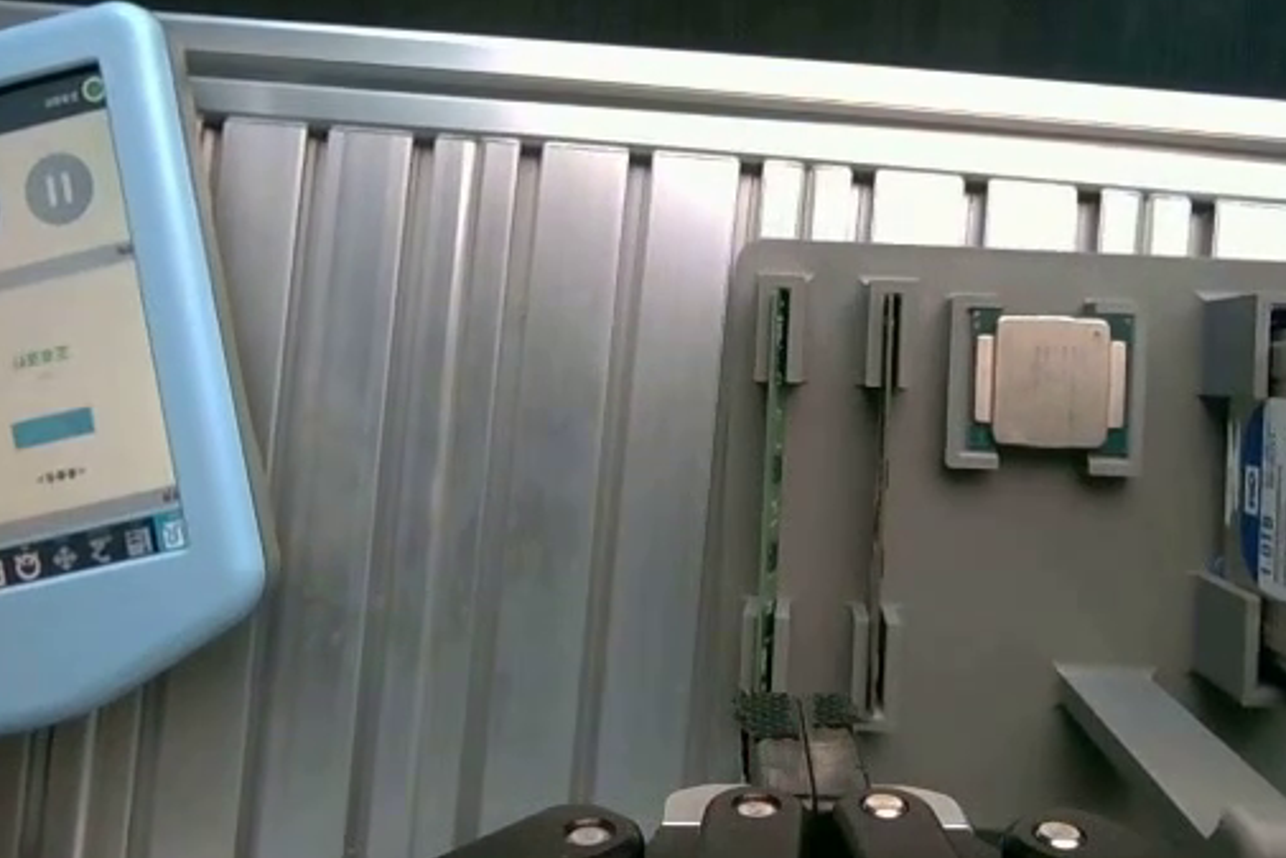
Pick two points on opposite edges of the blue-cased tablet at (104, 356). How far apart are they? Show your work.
Physical size: about 22.7 cm
Edge pixels: (104, 6), (104, 701)
Apparent size = 701 - 6 = 695 px
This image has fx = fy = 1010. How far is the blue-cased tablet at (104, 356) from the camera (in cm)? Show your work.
Depth = focal length * physical size / apparent size = 1010 * 22.7 / 695 = 33.0 cm
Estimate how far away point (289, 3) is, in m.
1.225
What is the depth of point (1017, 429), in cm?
33.0
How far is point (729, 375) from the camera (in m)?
0.355
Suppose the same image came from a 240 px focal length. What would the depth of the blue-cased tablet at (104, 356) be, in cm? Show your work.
Depth = focal length * physical size / apparent size = 240 * 22.7 / 695 = 7.8 cm
